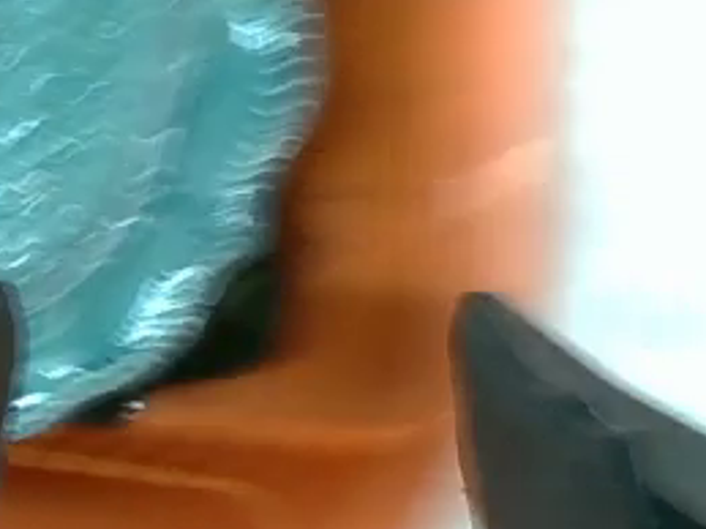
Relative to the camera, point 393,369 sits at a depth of 32 centimetres.
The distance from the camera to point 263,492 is 28 centimetres.
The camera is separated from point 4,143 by 27 centimetres.
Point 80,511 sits 27 centimetres from the camera.
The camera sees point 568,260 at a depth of 32 centimetres.
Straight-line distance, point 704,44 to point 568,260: 7 centimetres.
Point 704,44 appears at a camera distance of 31 centimetres.
